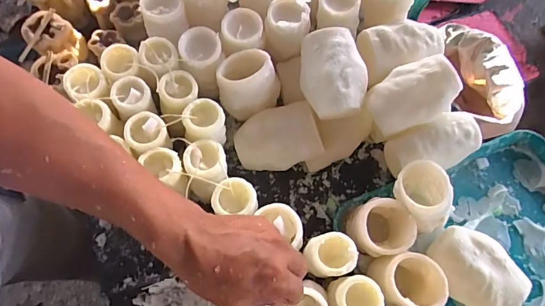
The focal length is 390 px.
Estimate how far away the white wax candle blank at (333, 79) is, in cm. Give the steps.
Edge pixels: (332, 26), (332, 119)
Real size ≈ 12.7 cm
Apparent size = 119 - 26 = 93 px
Depth = focal length × real size / apparent size = 390 × 12.7 / 93 = 53.3 cm
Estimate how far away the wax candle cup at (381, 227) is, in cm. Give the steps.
Edge pixels: (345, 227), (417, 227)
Real size ≈ 9.1 cm
Apparent size = 417 - 345 = 72 px
Depth = focal length × real size / apparent size = 390 × 9.1 / 72 = 49.3 cm
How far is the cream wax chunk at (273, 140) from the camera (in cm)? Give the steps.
Edge pixels: (236, 152), (317, 127)
Real size ≈ 12.1 cm
Apparent size = √((317 - 236)² + (152 - 127)²) = 85 px
Depth = focal length × real size / apparent size = 390 × 12.1 / 85 = 55.5 cm
